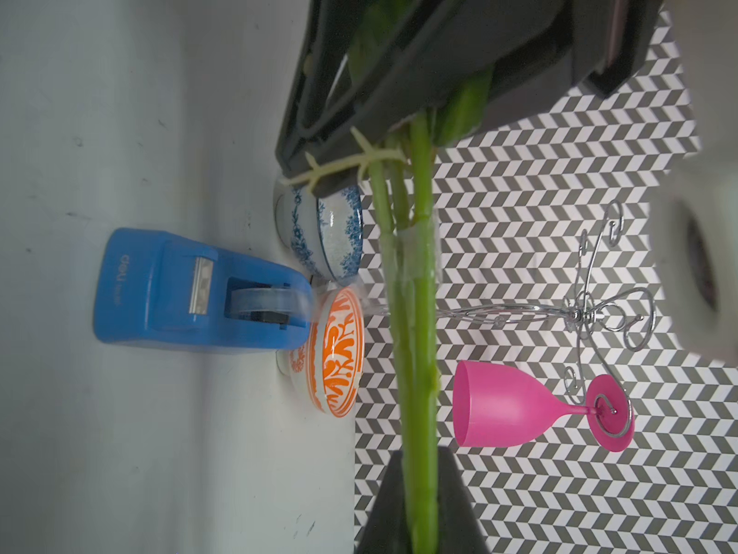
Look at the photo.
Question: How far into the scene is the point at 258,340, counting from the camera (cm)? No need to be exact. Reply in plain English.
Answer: Its depth is about 21 cm.

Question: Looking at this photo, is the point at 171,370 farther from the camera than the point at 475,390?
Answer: No

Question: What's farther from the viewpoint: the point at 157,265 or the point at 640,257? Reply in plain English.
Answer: The point at 640,257 is farther.

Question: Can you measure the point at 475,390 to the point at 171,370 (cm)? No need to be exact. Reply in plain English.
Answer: I'd say 24 cm.

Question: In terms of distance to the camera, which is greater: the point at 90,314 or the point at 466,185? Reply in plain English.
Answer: Farther: the point at 466,185

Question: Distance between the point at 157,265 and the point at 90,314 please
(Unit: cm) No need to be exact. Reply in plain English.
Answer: Estimated: 3 cm.

